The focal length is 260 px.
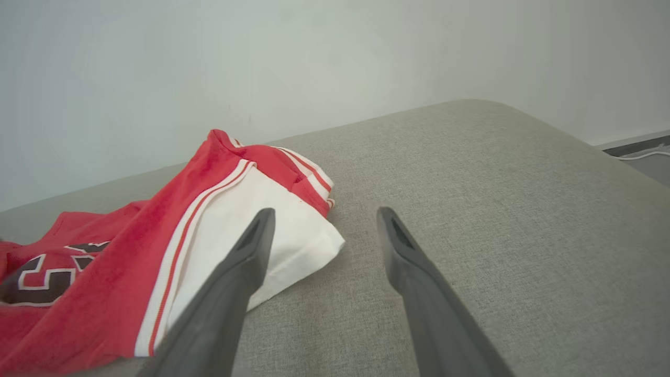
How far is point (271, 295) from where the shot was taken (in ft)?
0.571

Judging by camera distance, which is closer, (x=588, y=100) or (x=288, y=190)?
(x=288, y=190)

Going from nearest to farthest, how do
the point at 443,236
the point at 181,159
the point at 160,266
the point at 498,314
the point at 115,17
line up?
the point at 498,314
the point at 160,266
the point at 443,236
the point at 115,17
the point at 181,159

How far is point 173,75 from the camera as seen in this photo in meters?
0.477

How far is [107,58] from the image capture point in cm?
44.8

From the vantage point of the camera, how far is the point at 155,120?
517 mm

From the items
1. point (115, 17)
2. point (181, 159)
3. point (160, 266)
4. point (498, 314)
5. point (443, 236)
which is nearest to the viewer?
point (498, 314)

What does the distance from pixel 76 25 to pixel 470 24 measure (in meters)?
0.715

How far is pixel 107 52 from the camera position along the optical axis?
443 millimetres

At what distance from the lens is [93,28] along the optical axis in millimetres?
421

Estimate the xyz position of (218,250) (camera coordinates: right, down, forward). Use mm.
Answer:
(-78, 42, 173)

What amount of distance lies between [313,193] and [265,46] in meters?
0.397

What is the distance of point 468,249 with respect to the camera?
180 mm

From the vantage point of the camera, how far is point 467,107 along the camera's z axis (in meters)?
0.392

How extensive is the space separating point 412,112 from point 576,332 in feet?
1.143

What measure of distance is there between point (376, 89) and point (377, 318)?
1.555 feet

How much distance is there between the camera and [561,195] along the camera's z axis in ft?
0.676

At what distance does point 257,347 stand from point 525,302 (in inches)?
6.39

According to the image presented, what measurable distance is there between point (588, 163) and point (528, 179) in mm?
69

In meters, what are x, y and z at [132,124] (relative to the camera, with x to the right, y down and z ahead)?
(-0.412, -0.130, 0.515)

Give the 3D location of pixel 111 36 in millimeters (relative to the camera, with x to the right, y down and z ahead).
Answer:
(-390, -266, 431)

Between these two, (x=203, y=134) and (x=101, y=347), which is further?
(x=203, y=134)

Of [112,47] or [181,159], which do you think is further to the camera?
[181,159]
